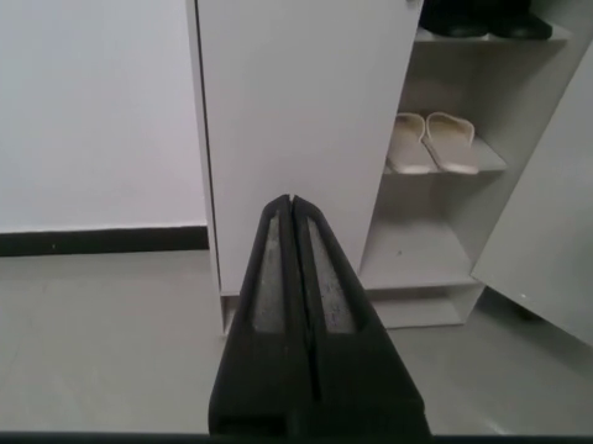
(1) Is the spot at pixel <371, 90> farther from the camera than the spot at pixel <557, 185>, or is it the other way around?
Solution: spot at pixel <557, 185>
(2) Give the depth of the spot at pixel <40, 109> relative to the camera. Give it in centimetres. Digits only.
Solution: 73.6
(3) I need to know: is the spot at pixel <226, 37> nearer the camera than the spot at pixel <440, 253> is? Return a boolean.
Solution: true
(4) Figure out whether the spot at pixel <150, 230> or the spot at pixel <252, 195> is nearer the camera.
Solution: spot at pixel <252, 195>
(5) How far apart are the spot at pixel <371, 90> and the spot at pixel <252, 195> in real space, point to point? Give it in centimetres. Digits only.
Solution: 21.0
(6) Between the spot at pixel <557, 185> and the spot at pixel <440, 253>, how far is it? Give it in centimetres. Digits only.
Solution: 27.0
